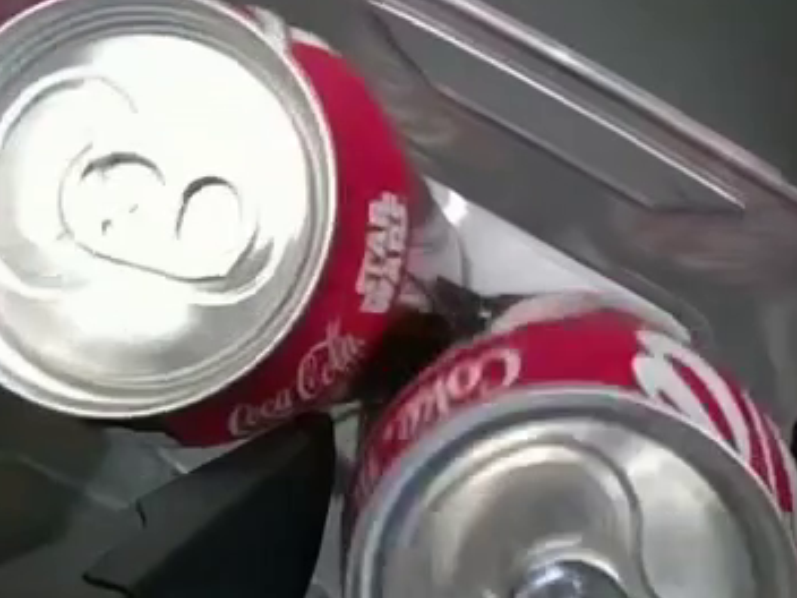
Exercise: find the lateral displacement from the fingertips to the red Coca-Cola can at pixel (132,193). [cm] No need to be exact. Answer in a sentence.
To be in line with the red Coca-Cola can at pixel (132,193), the fingertips should slide 6 centimetres to the left.
